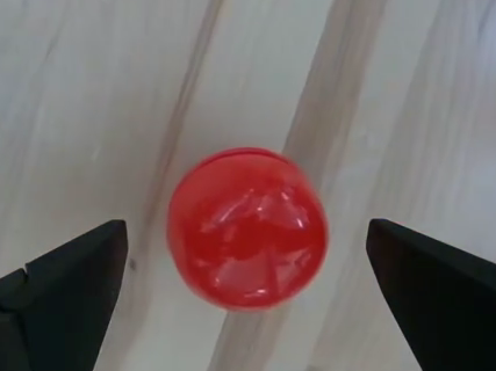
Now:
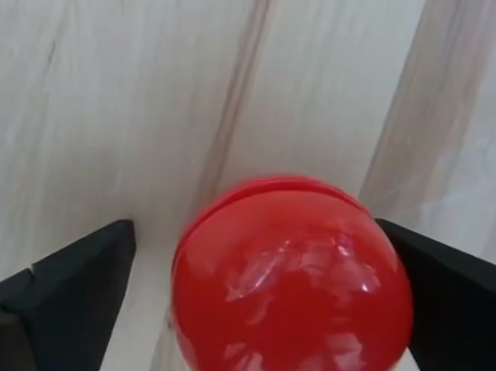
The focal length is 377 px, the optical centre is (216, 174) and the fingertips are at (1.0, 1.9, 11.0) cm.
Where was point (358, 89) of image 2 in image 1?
[274, 94]
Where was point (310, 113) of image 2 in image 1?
[240, 110]
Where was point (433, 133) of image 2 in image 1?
[329, 126]
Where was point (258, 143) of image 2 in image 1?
[200, 134]
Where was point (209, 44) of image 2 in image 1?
[169, 51]
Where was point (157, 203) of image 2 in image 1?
[122, 184]
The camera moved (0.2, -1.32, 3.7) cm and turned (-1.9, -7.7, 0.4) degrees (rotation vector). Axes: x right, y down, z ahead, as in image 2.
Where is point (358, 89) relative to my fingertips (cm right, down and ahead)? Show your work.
Match in image 1: (274, 94)
Lens distortion: small
With the camera's turn undone = (274, 94) rotated by (1.9, 7.7, -0.4) degrees = (327, 78)
Parallax in x = 327 − 358 = -31 px
Pixels from centre = 327 − 216 = 111 px
Depth = (focal length × move right − pixels from centre × move ahead) ÷ parallax = (377 × 0.2 − 111 × 3.7) ÷ (-31) = (75.4 − 410.7) ÷ (-31) = -335.3 ÷ (-31) = 10.8 cm
Right of the camera = (x − centre x) × depth ÷ focal length = (358 − 216) × 10.8 ÷ 377 = 4.1 cm
Down from the camera = (y − centre y) × depth ÷ focal length = (89 − 174) × 10.8 ÷ 377 = -2.4 cm
Offset = (right, down, depth) − fingertips = (4.1, -2.4, 10.8) − (1.0, 1.9, 11.0) = (3.1, -4.3, -0.2) cm
Between the fingers? no
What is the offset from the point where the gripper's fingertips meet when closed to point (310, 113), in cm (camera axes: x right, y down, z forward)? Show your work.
Match in image 1: (240, 110)
Lens distortion: small, but the point shifts too little to triangulate reliably
Depth ≈ 11.0 cm
Right of the camera = (x − centre x) × depth ÷ focal length = (310 − 216) × 11.0 ÷ 377 = 2.7 cm
Down from the camera = (y − centre y) × depth ÷ focal length = (113 − 174) × 11.0 ÷ 377 = -1.8 cm
Offset = (right, down, depth) − fingertips = (2.7, -1.8, 11.0) − (1.0, 1.9, 11.0) = (1.7, -3.7, 0.0) cm
Between the fingers? no
